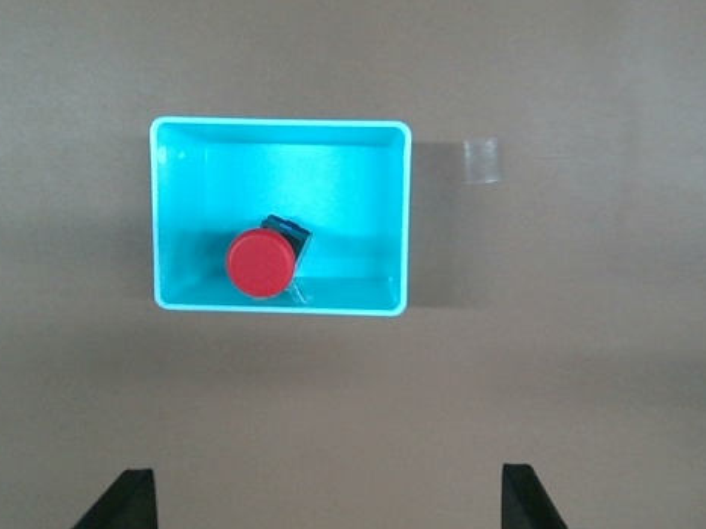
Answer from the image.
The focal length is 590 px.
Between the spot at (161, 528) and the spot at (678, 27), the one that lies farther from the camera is the spot at (161, 528).
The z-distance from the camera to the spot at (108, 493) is 13.6 cm.
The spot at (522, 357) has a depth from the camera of 40.3 cm.
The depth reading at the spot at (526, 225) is 39.0 cm.
